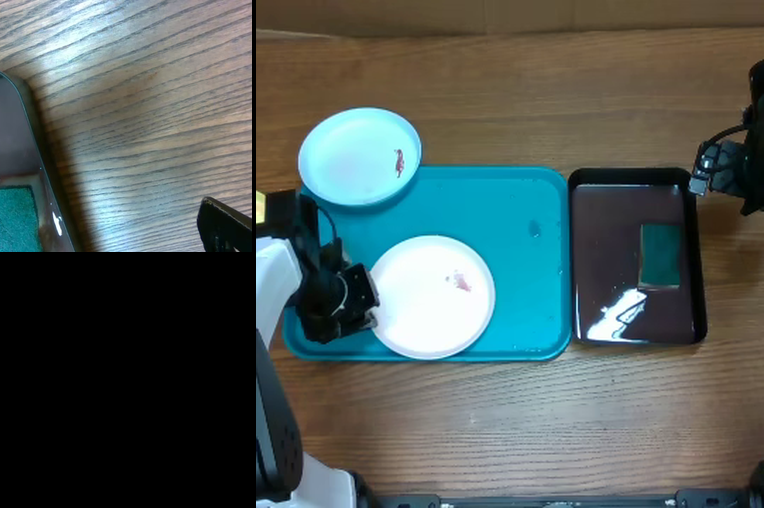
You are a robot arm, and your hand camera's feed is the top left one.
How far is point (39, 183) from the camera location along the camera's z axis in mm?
179

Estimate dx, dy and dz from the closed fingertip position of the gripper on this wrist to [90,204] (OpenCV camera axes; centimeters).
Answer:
(-1.6, 3.6, 10.6)

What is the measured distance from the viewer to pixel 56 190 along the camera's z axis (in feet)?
0.579

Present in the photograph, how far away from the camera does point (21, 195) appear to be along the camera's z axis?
15.6 cm

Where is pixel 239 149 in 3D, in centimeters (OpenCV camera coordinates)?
(8.8, 1.9, 19.7)

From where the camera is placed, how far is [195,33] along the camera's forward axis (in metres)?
0.169

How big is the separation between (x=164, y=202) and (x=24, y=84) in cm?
15.2

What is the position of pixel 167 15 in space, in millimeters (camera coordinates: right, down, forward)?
(28, -77, 164)

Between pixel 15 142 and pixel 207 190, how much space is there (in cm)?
16.6

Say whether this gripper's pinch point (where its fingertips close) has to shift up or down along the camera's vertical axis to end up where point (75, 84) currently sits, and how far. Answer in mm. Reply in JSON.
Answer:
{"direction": "up", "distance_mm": 66}

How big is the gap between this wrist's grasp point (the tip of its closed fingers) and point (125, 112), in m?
0.099

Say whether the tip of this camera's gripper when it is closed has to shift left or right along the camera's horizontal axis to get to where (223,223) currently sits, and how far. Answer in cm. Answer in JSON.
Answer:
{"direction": "right", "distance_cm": 4.9}

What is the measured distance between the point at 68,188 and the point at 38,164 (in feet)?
0.110

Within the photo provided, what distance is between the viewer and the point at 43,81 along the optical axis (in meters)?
0.167

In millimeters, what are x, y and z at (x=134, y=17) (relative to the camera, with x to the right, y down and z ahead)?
(5, -77, 162)

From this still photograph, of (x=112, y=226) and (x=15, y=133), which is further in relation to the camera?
(x=112, y=226)

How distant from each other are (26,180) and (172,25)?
159mm

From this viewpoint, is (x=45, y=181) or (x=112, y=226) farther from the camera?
(x=112, y=226)

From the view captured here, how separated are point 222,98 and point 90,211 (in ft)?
0.470

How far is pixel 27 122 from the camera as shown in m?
0.172

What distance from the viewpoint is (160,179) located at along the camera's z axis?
19.9cm

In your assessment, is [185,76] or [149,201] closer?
[185,76]

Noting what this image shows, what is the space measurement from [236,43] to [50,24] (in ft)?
0.437

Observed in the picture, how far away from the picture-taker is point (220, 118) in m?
0.188

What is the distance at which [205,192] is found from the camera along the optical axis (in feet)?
0.674
